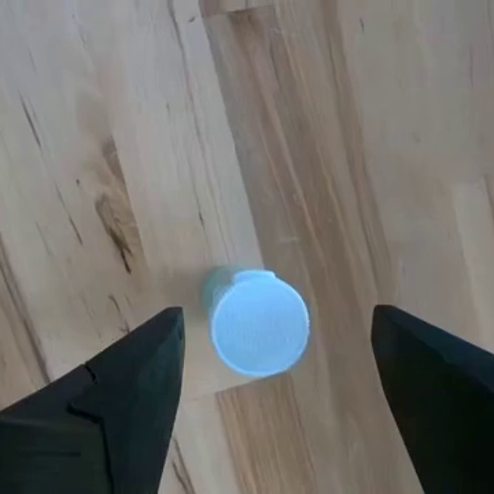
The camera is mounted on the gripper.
Q: Estimate the vertical offset, in the tool frame, from the end-effector axis to the teal medicine bottle at pixel (261, 325).
A: Down 0.4 cm.
Q: Sideways adjustment for the teal medicine bottle at pixel (261, 325)?
A: Left 0.6 cm.
